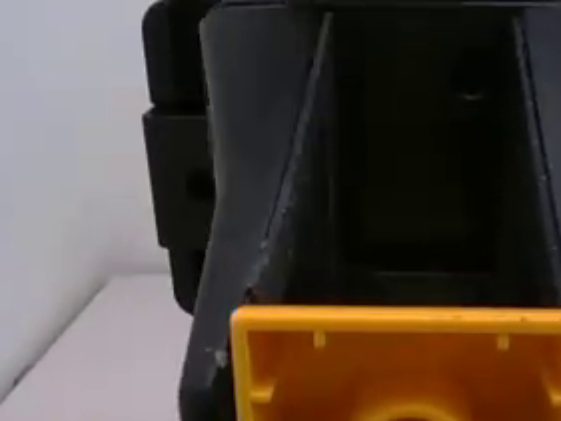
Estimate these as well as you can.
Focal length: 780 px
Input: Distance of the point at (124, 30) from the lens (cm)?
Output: 89.7
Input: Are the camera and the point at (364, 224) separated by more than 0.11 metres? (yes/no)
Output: Yes.
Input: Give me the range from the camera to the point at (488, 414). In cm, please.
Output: 7.1
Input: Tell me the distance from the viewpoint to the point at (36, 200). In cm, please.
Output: 85.8
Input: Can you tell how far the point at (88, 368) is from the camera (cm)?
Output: 79.9
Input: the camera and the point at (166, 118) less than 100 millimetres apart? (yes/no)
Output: No.
